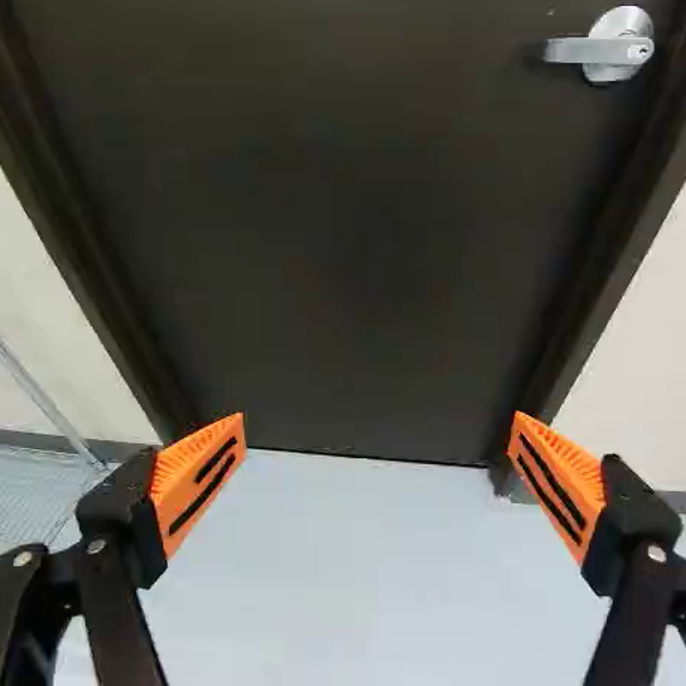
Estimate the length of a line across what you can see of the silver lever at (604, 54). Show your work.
Actual span: about 7.1 cm
Endpoints: (592, 29), (617, 80)
Apparent span = sqrt((617 - 592)^2 + (80 - 29)^2) = 57 px
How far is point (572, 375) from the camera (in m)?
0.705
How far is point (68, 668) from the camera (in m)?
0.674
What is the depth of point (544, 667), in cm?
70.8
